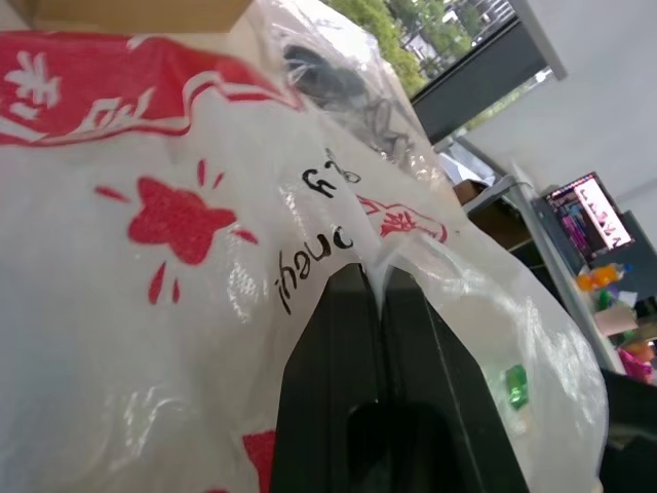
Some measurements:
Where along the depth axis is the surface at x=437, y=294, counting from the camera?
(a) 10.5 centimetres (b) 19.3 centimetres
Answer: a
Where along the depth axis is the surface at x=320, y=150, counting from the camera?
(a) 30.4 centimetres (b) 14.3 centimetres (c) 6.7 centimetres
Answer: b
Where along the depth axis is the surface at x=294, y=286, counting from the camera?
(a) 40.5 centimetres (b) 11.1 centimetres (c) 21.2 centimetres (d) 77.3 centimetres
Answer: b
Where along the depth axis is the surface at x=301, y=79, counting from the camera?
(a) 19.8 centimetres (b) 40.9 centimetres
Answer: b
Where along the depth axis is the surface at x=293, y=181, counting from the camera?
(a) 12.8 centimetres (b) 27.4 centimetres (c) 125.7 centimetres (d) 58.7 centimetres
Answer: a
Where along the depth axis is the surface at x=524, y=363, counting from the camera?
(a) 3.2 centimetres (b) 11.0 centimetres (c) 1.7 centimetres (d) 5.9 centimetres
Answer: b
